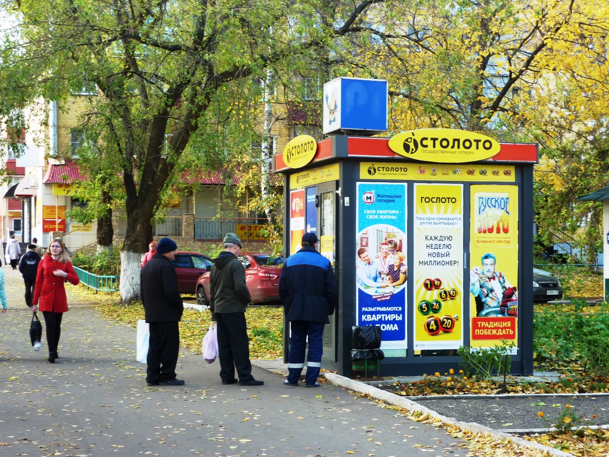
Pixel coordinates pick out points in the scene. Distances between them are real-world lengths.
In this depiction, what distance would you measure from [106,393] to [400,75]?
39.7 ft

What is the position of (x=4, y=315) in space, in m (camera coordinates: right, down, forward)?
(-7.22, 2.09, 19.66)

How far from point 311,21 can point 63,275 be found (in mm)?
8276

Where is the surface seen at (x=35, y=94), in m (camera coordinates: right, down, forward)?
(-6.20, -3.09, 18.79)

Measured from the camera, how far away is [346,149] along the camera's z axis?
9.58 meters

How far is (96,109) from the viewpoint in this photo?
20618 mm

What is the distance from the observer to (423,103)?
18325mm

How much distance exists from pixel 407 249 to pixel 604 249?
15.1 metres

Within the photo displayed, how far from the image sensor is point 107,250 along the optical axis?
34.1 meters

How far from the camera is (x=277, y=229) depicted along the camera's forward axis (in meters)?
25.5

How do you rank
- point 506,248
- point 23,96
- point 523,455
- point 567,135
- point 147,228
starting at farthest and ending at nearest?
point 567,135
point 147,228
point 23,96
point 506,248
point 523,455

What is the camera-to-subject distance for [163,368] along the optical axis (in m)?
9.65

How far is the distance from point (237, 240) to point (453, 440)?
3.93m

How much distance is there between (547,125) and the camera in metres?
26.2

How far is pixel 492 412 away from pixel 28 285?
14472 mm

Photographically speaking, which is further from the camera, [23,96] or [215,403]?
[23,96]

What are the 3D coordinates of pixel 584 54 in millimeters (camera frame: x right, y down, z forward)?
(7193, -4467, 20828)

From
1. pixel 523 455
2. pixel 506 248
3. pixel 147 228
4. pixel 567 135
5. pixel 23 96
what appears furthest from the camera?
pixel 567 135

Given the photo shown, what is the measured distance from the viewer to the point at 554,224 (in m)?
30.1

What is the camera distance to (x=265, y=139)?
19749 millimetres

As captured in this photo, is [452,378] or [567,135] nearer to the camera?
[452,378]

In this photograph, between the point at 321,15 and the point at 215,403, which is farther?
the point at 321,15

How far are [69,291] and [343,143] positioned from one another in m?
21.6
